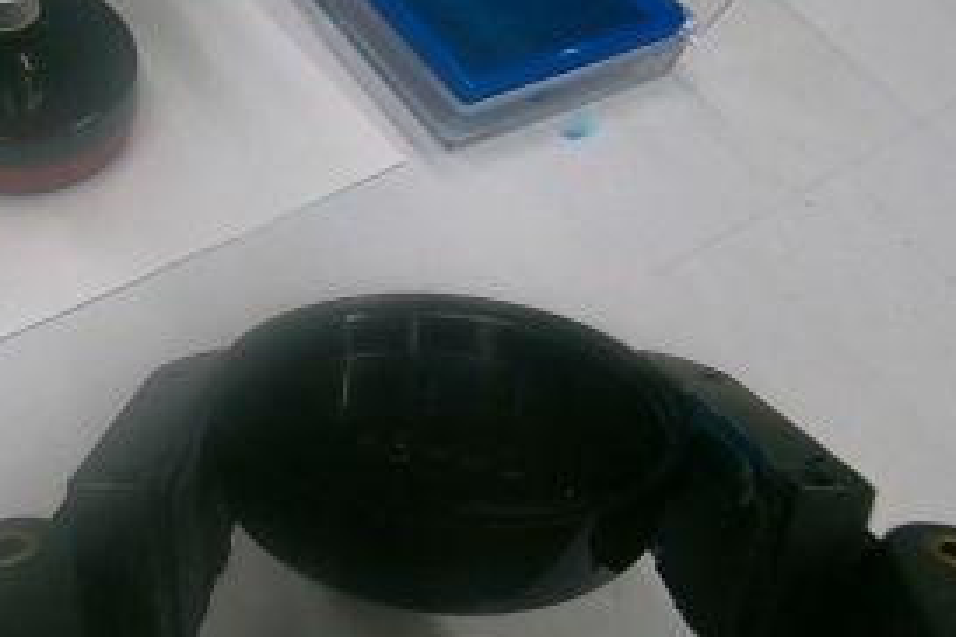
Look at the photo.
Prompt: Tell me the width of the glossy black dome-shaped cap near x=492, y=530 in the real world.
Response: 0.050 m wide.

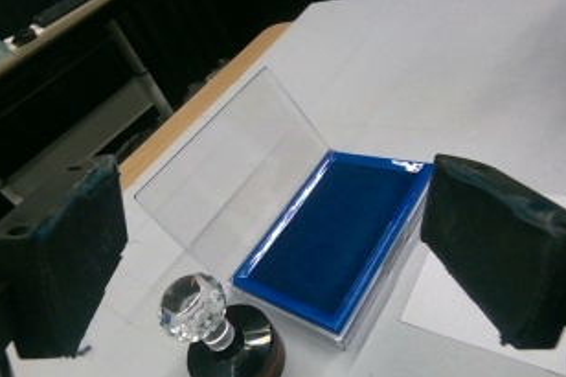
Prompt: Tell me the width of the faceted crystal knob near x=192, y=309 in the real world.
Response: 0.031 m wide.

